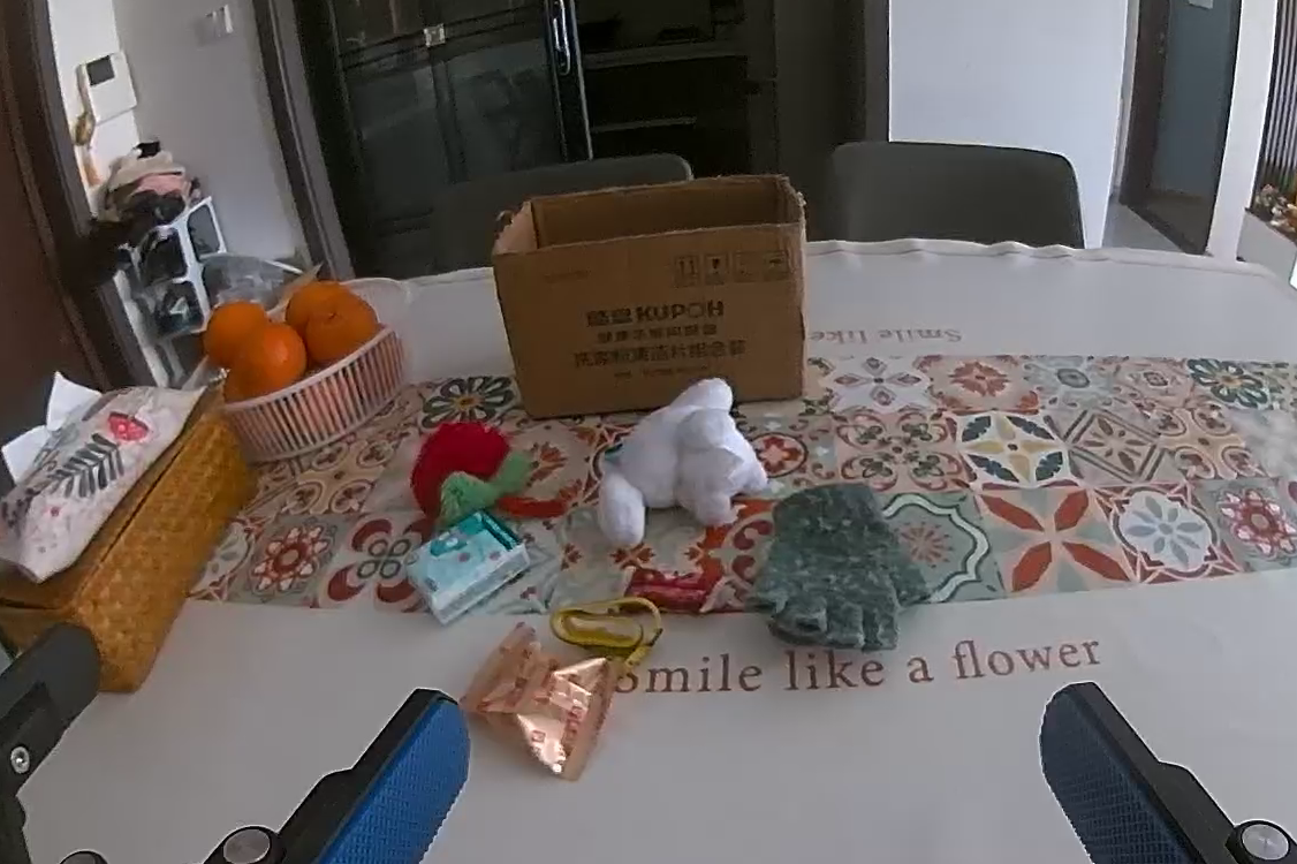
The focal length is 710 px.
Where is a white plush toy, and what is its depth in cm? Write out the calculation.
Pixel: (688, 452)
Opposite edges: (599, 500), (744, 440)
Apparent size = sqrt((744 - 599)^2 + (500 - 440)^2) = 157 px
True size: about 9.9 cm
Depth = focal length * true size / apparent size = 710 * 9.9 / 157 = 44.8 cm
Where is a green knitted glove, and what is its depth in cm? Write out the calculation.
Pixel: (835, 582)
Opposite edges: (768, 556), (920, 574)
Apparent size = sqrt((920 - 768)^2 + (574 - 556)^2) = 153 px
True size: about 8.8 cm
Depth = focal length * true size / apparent size = 710 * 8.8 / 153 = 40.8 cm
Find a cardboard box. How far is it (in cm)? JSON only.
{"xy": [643, 290], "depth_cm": 50.3}
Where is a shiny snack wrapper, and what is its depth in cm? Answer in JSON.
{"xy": [554, 706], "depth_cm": 33.5}
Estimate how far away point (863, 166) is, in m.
0.867
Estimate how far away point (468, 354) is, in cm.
68.0
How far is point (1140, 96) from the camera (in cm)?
314.1
